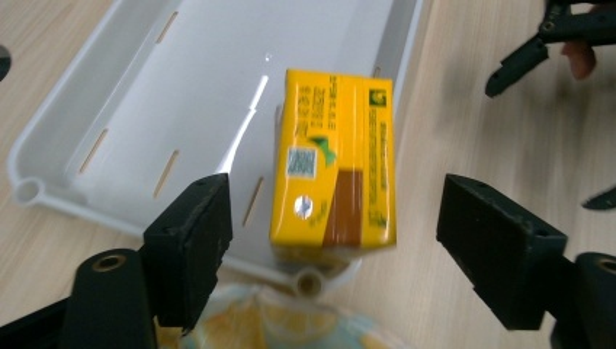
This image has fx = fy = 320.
### Where in the image can you see the white tray? Not visible? Then just say skip.
[66, 115]

### Give the pixel coordinates of the yellow drink carton. Not visible? Then just say skip.
[334, 159]

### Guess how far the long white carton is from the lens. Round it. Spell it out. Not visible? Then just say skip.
skip

